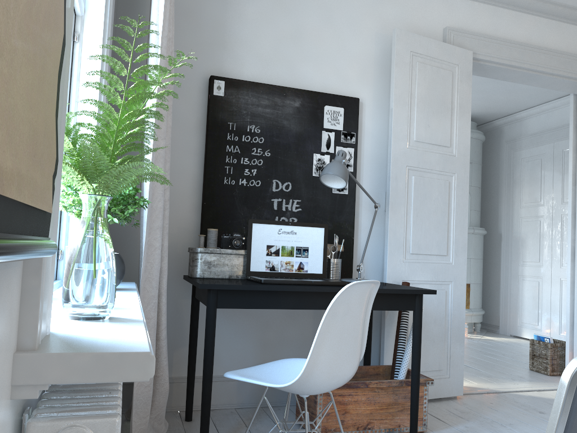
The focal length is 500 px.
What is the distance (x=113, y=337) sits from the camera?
831 mm

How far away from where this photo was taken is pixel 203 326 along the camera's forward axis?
2.87 metres

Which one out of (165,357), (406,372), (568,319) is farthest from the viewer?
(568,319)

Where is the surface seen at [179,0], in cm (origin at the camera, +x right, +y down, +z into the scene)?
(-63, -130, 290)

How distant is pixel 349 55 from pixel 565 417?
9.53 ft

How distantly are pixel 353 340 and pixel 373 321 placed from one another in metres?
1.46

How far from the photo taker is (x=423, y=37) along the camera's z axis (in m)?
3.23

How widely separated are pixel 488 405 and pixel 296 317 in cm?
136

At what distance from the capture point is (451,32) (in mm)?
3427

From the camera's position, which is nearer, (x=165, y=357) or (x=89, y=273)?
(x=89, y=273)

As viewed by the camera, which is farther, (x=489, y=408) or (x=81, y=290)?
(x=489, y=408)

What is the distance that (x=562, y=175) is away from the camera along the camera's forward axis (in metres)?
5.65

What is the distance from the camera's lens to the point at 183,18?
9.52ft

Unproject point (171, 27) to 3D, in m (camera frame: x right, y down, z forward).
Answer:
(-0.49, -0.83, 2.10)

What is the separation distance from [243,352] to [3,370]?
2385mm

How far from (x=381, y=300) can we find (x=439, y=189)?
1.16 meters

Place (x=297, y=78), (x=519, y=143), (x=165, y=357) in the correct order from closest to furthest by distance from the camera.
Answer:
(x=165, y=357) → (x=297, y=78) → (x=519, y=143)

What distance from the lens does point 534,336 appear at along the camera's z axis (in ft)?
14.1

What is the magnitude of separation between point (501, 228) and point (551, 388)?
3.29 metres

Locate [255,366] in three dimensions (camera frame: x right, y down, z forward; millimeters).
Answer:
(-135, 578, 2049)

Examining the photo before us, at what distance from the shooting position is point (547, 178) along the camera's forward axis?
19.2ft

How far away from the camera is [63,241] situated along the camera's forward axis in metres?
1.82

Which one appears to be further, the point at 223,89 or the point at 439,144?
the point at 439,144
